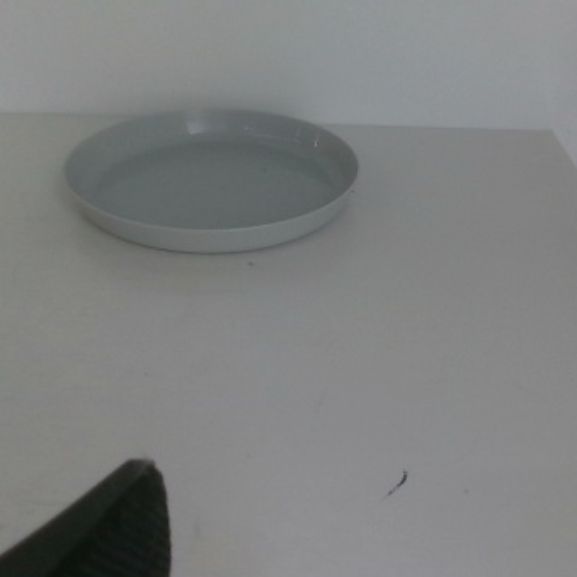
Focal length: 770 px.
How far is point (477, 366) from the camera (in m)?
0.372
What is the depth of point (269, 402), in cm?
34.6
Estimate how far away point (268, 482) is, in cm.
30.8
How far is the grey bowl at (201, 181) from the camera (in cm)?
48.7
